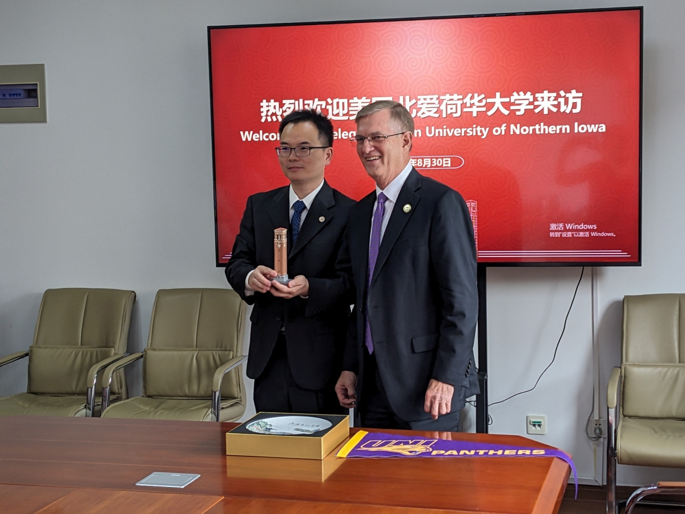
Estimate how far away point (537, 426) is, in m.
3.551
